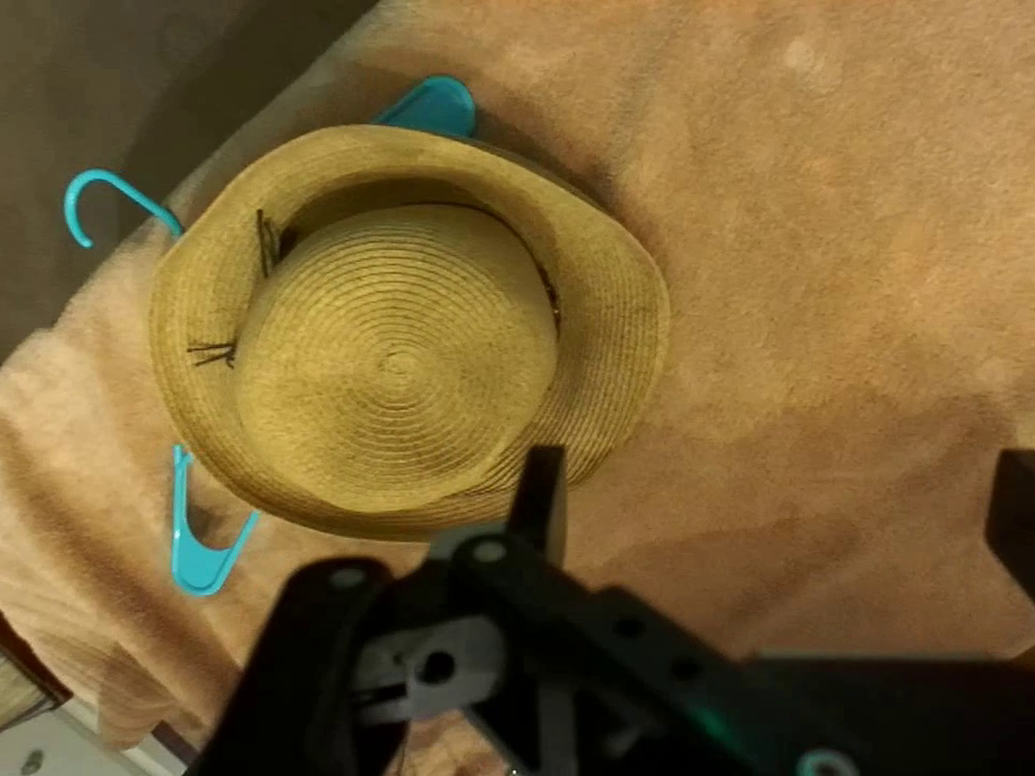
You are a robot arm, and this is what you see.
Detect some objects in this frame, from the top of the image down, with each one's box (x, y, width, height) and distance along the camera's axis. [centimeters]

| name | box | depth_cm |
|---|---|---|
| straw hat | [150, 126, 518, 413] | 41.5 |
| blue plastic hanger | [170, 445, 90, 151] | 59.3 |

